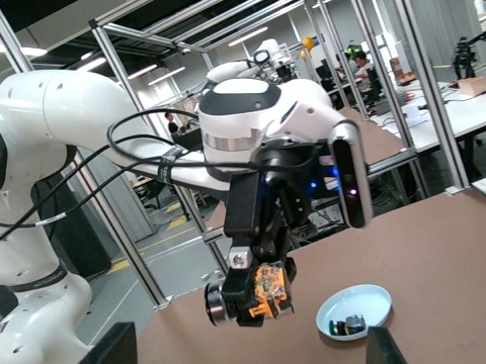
Operator: Depth to the held switch seen at x=258, y=291, please. Use cm. Use a full sentence.
Robot: The held switch seen at x=258, y=291 has a depth from the camera of 40.6 centimeters.
